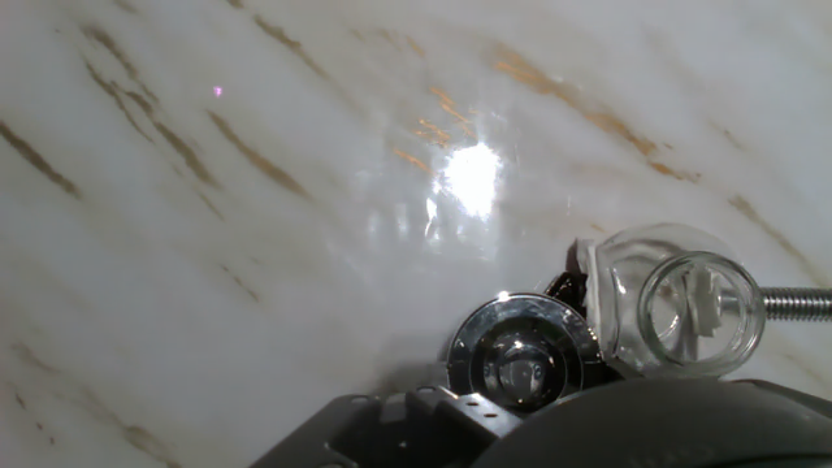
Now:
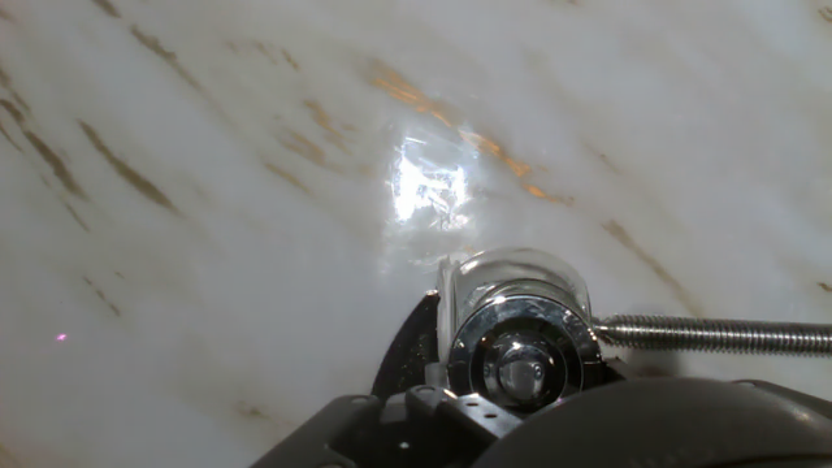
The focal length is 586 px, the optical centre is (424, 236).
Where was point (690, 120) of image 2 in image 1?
[811, 95]
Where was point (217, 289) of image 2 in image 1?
[351, 272]
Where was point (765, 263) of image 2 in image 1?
out of view
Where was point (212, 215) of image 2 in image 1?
[343, 200]
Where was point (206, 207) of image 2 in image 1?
[336, 193]
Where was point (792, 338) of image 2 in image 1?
out of view
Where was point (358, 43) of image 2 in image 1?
[479, 28]
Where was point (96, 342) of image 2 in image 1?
[235, 326]
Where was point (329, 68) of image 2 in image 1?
[452, 53]
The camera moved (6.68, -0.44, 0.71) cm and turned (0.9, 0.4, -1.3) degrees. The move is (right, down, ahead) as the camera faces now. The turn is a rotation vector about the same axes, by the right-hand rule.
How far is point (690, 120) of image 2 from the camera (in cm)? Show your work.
In image 1: (811, 95)
Lens distortion: small
With the camera's turn undone = (811, 95) rotated by (-0.9, -0.4, 1.3) degrees = (807, 114)
Disparity in x = 807 - 690 = 117 px
Pixels from centre = 807 - 424 = 383 px
Depth = (focal length × move right - pixels from centre × move ahead) / disparity = (586 × 6.68 - 383 × 0.71) / 117 = (3914.48 - 271.93) / 117 = 3642.55 / 117 = 31.1 cm
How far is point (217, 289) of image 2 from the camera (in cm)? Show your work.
In image 1: (351, 272)
Lens distortion: small
With the camera's turn undone = (351, 272) rotated by (-0.9, -0.4, 1.3) degrees = (346, 280)
Disparity in x = 346 - 217 = 129 px
Pixels from centre = 346 - 424 = -78 px
Depth = (focal length × move right - pixels from centre × move ahead) / disparity = (586 × 6.68 - (-78) × 0.71) / 129 = (3914.48 - (-55.38)) / 129 = 3969.86 / 129 = 30.8 cm
